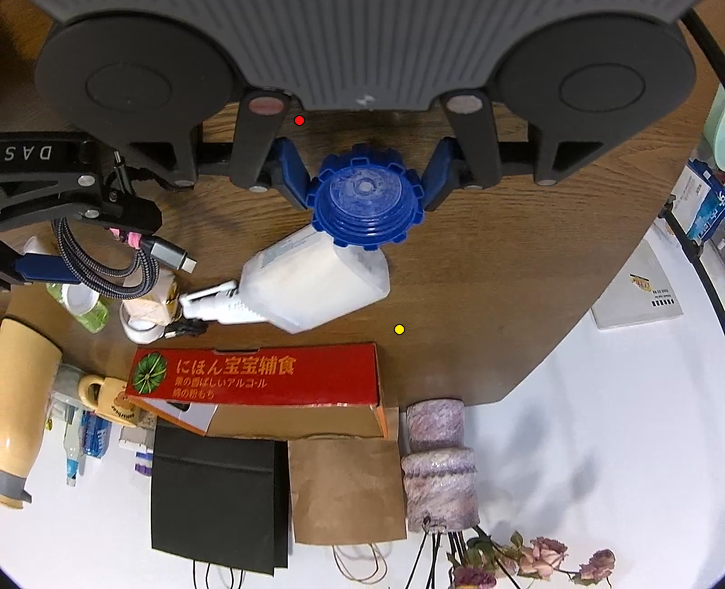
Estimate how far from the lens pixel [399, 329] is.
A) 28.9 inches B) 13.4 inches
B) 13.4 inches
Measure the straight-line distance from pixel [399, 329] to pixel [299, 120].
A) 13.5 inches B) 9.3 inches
B) 9.3 inches
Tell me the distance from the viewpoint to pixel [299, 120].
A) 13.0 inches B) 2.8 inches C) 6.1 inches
C) 6.1 inches
